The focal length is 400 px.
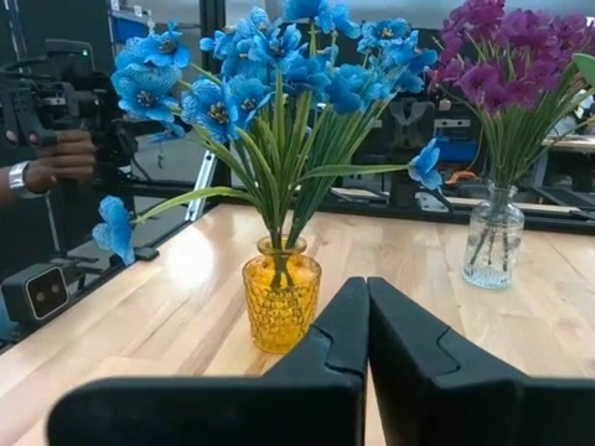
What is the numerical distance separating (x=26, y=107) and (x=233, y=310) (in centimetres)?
42.0

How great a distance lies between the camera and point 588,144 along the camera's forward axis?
2.581 meters

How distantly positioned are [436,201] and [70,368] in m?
0.631

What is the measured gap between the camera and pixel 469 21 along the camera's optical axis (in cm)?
37.3

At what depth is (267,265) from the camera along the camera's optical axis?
14.16 inches

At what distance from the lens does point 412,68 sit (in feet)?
0.990

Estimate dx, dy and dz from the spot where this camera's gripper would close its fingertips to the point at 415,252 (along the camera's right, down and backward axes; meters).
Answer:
(0.159, 0.025, -0.483)

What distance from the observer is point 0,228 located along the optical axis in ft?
7.144

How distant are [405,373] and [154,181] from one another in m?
0.881

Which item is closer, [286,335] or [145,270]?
[286,335]

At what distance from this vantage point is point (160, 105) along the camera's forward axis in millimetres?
243

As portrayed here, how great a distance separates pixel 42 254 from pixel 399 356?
2.817 meters

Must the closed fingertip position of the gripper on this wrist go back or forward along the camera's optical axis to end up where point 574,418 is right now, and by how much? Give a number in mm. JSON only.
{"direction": "back", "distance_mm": 75}

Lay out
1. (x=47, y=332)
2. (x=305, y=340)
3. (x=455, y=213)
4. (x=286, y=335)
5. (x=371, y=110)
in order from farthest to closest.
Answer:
(x=455, y=213) > (x=47, y=332) > (x=286, y=335) > (x=371, y=110) > (x=305, y=340)

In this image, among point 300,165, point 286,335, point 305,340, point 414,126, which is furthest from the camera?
point 414,126

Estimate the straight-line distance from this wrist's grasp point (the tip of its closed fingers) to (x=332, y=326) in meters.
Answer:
0.035

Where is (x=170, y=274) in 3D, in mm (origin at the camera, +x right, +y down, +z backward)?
(-161, 66, -525)

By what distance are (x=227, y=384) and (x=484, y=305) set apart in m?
0.479

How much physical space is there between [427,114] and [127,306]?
1.445 feet

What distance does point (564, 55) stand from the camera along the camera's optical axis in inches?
13.35

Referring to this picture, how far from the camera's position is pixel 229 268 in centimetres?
54.0

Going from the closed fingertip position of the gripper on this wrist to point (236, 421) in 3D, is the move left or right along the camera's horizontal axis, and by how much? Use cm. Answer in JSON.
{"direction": "left", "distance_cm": 2.5}

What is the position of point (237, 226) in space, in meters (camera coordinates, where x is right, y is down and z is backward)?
(-0.101, 0.005, -0.693)

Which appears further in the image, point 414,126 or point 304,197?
point 414,126

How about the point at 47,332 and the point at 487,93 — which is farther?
the point at 47,332

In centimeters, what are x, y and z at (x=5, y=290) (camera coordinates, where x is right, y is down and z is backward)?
(-27.1, 6.3, -39.3)

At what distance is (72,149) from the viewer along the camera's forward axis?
2.068 ft
